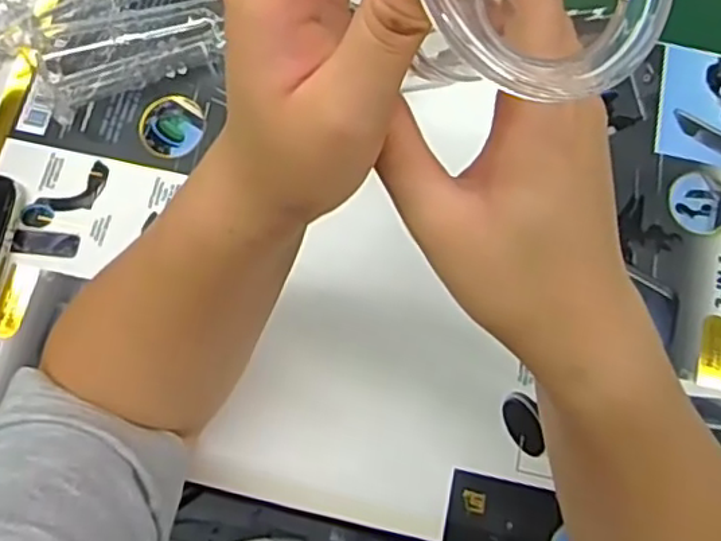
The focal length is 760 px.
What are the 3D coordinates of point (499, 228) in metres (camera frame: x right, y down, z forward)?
(0.042, -0.014, 0.226)

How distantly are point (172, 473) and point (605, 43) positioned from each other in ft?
0.970

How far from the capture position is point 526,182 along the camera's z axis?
0.218 meters

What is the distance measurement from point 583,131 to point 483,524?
292 mm

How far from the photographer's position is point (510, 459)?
1.505ft

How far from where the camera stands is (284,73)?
192 mm

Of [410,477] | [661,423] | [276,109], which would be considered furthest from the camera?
[410,477]

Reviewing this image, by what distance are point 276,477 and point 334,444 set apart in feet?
0.126

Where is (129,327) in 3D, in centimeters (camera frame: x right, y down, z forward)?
(-9.5, 2.1, 32.7)

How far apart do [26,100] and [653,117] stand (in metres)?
0.415

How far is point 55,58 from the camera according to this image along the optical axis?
0.490 metres

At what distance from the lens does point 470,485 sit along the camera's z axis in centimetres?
45.6

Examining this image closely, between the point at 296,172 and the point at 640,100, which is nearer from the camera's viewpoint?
the point at 296,172

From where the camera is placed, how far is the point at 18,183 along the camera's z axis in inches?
18.95

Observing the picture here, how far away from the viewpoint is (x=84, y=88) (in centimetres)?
49.5

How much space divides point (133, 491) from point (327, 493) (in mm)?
149

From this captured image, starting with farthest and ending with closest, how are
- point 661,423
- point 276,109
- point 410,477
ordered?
point 410,477 → point 661,423 → point 276,109

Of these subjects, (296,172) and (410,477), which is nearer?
(296,172)

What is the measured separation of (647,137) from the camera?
1.603 feet

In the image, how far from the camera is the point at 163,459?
14.84 inches

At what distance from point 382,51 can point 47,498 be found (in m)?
0.238

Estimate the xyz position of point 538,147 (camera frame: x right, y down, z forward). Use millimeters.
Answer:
(52, -37, 215)
